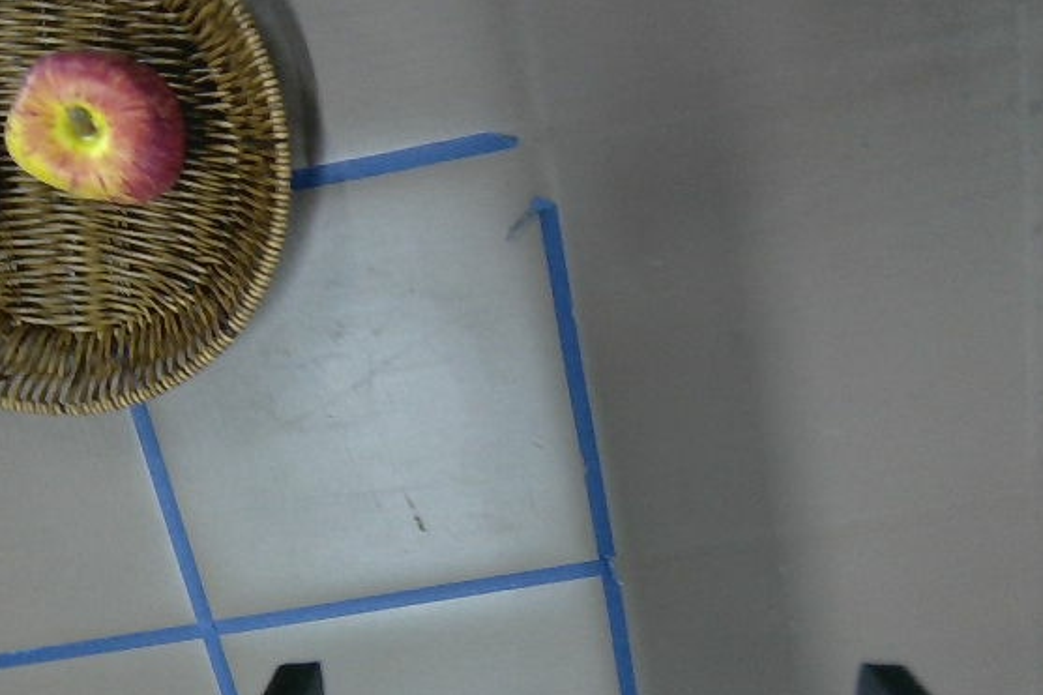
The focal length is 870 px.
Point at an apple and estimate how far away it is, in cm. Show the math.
Location: (96, 130)
Endpoints: (87, 196), (107, 52)
Span in the image = √((107 − 87)² + (196 − 52)²) = 145 px
Real span ≈ 6.1 cm
Distance from the camera = focal length × real span / span in the image = 870 × 6.1 / 145 = 36.6 cm
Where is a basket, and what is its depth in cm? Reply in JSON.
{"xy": [79, 308], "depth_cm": 42.9}
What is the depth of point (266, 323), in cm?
43.9
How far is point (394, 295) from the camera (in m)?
0.439
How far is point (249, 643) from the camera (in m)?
0.491
